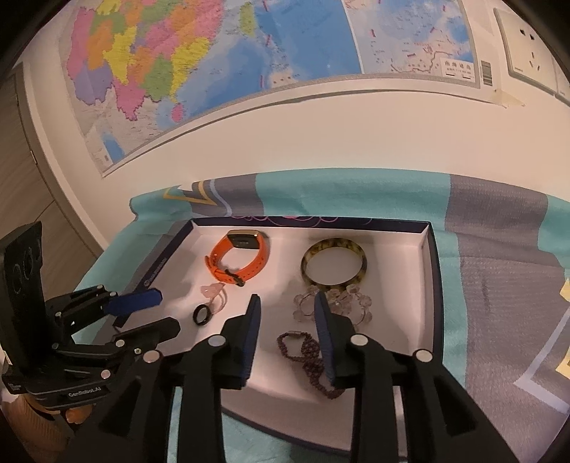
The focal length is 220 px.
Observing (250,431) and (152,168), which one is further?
(152,168)

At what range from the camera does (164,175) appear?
0.392 meters

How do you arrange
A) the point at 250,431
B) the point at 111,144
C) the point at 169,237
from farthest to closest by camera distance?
the point at 111,144 → the point at 169,237 → the point at 250,431

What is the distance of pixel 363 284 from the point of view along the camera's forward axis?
0.179 metres

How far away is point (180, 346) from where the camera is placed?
17.9 centimetres

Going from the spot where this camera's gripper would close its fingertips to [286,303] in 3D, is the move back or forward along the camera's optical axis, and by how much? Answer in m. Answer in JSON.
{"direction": "forward", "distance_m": 0.058}

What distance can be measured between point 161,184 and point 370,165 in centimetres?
42.7

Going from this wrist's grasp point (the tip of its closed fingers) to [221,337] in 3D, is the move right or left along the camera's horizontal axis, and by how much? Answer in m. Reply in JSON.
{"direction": "left", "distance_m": 0.027}

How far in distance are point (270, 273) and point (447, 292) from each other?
0.555ft

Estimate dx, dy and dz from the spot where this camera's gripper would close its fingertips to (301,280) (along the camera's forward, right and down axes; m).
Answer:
(0.072, 0.013, -0.005)

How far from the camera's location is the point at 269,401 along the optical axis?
12.9 cm

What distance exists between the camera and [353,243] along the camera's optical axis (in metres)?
0.202

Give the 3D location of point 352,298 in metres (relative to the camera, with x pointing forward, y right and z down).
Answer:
(0.161, 0.051, 0.040)

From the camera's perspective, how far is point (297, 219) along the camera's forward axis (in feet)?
0.734

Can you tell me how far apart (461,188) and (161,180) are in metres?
0.531

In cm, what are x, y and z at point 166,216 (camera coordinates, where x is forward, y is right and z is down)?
(42.8, -26.5, -6.6)

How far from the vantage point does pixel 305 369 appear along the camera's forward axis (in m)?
0.140

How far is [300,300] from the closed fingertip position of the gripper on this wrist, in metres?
0.055

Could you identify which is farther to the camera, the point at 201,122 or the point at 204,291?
the point at 201,122

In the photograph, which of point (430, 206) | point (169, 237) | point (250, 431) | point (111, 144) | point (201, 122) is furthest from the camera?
point (111, 144)

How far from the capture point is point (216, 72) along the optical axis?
8.20 inches

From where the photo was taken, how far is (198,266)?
25.7cm

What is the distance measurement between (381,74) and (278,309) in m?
0.255

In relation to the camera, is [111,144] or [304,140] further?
[111,144]

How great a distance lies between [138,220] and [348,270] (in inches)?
20.90

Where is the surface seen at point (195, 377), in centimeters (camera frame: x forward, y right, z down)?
(5.6, -2.9, 4.1)

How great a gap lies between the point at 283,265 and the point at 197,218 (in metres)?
0.151
